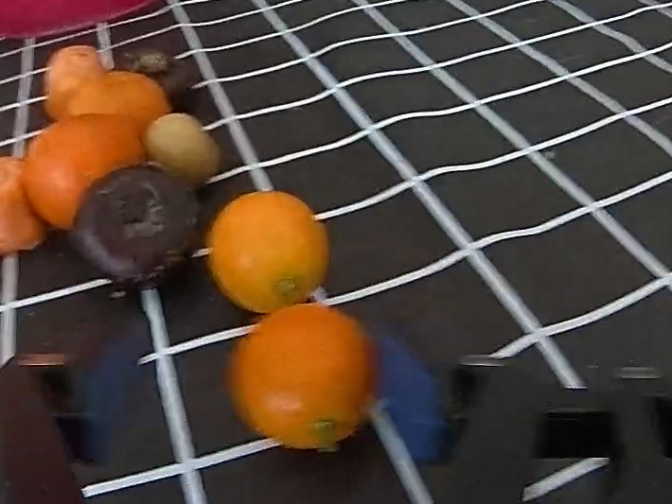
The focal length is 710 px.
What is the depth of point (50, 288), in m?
0.215
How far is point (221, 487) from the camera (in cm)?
14.6
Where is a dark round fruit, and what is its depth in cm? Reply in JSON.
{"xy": [135, 227], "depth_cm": 19.9}
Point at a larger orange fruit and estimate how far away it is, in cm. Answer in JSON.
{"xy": [81, 164], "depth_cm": 21.7}
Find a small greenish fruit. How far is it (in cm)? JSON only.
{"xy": [183, 149], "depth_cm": 23.7}
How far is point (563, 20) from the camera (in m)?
0.319
